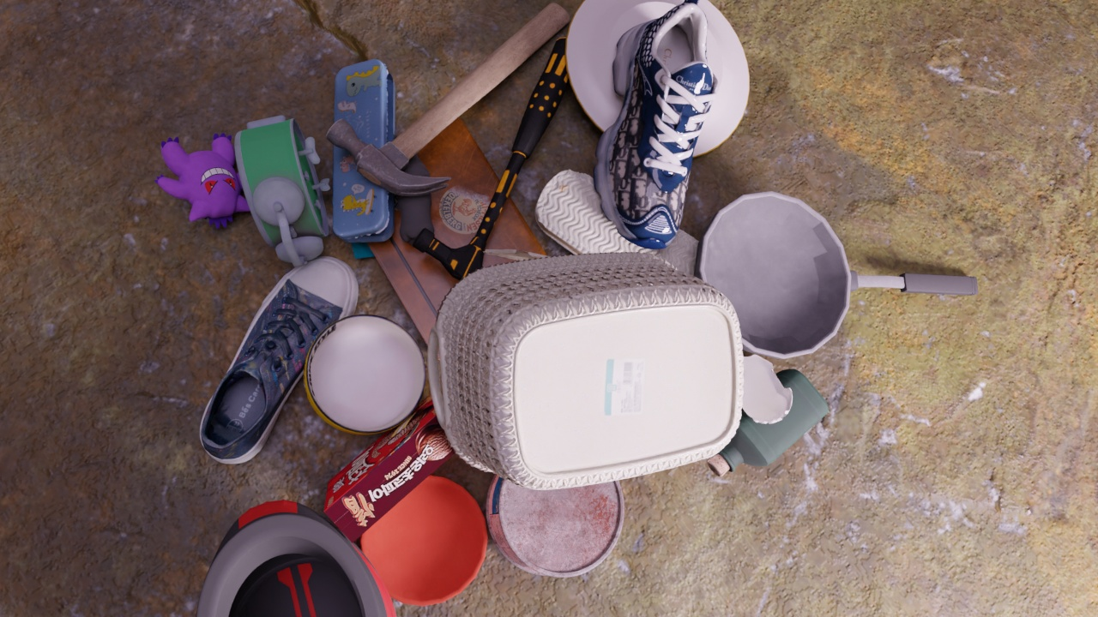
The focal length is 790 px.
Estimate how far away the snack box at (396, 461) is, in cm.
73.3
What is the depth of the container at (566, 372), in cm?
63.8
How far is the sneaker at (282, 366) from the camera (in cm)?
78.3
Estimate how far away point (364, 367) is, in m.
0.75
